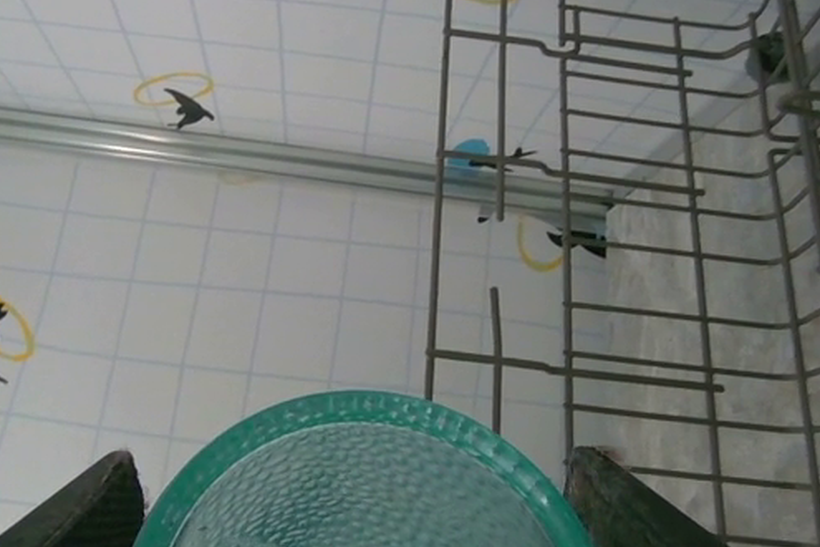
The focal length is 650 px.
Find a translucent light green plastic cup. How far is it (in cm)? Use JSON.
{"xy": [386, 493], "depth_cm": 9.1}
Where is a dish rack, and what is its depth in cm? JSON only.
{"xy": [781, 393], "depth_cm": 41.3}
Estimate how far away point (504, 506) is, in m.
0.086
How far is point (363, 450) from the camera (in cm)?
9.0
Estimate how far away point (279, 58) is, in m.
0.597
